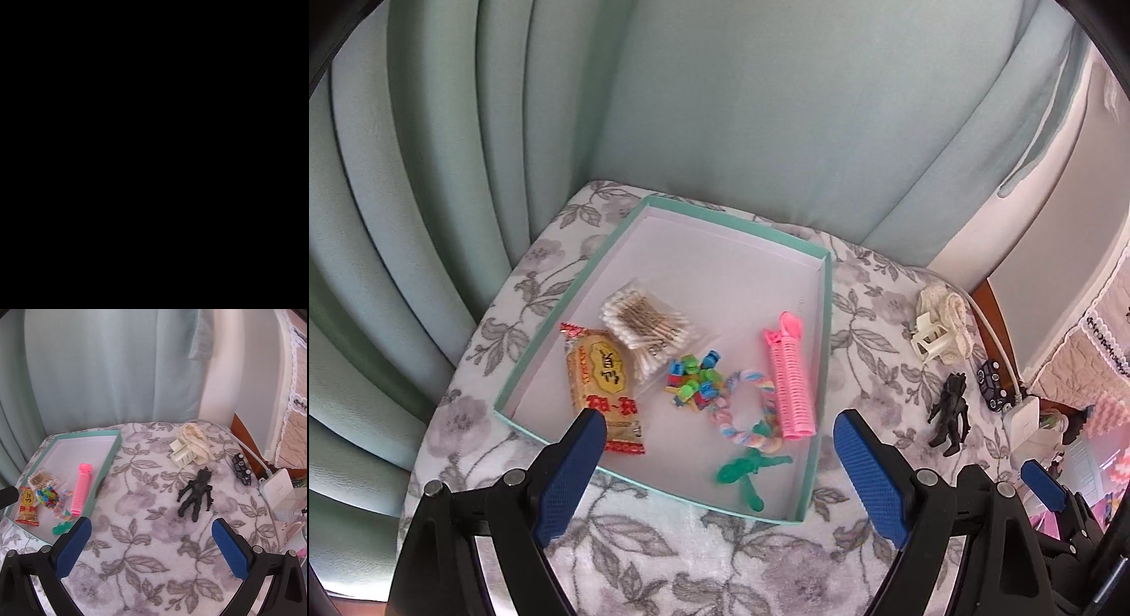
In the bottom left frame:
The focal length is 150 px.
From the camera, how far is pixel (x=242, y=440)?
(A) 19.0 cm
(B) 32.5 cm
(B) 32.5 cm
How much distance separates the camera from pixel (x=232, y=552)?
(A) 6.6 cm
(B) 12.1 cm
(A) 6.6 cm
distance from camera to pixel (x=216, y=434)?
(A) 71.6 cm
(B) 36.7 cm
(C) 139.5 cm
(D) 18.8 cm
(B) 36.7 cm
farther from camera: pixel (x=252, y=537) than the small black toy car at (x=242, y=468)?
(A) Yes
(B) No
(B) No
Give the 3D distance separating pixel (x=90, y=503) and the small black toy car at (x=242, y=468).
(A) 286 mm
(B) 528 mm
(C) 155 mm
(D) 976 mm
(A) 286 mm
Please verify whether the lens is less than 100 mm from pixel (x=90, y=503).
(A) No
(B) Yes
(A) No
